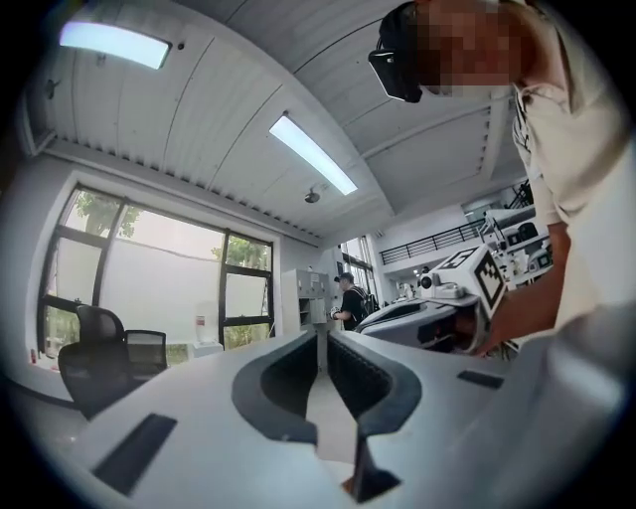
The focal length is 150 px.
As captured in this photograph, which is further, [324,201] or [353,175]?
[324,201]

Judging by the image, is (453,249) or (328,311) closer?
(328,311)

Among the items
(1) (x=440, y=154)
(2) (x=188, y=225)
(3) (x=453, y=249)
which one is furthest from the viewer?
(3) (x=453, y=249)

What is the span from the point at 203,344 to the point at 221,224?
6.040 feet

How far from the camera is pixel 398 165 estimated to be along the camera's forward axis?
182.8 centimetres

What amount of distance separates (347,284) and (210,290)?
2.030 metres

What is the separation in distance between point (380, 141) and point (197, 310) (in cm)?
293.5

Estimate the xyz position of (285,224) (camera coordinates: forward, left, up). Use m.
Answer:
(3.007, 0.711, 0.671)

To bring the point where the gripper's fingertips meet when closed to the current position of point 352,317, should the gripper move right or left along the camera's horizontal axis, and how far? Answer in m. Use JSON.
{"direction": "right", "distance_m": 0.345}

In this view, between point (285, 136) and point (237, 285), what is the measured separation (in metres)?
2.237

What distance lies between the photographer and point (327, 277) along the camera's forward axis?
3035mm

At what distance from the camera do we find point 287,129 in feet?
3.275

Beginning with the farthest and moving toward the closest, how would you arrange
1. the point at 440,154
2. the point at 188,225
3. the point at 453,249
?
the point at 453,249 → the point at 188,225 → the point at 440,154

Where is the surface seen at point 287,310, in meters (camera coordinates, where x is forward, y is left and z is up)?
(2.388, 0.542, -0.905)

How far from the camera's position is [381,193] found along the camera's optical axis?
211.1 cm

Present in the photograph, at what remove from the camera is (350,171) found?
193.1cm

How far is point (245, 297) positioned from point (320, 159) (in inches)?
91.88

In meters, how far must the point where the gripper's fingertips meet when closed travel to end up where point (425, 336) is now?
0.097

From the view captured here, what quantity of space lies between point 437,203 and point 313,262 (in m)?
2.875

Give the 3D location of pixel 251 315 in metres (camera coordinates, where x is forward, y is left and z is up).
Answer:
(2.344, 1.171, -1.016)

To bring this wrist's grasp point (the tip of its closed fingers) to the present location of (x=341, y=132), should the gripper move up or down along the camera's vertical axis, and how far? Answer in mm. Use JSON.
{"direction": "up", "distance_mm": 1245}

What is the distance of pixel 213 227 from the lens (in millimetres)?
2216

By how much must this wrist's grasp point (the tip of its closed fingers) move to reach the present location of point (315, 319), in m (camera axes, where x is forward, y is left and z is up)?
(2.257, 0.085, -0.992)

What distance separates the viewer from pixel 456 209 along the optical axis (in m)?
5.881

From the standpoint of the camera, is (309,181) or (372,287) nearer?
(309,181)

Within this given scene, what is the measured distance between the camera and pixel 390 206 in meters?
2.428

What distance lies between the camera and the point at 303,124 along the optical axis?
4.113 ft
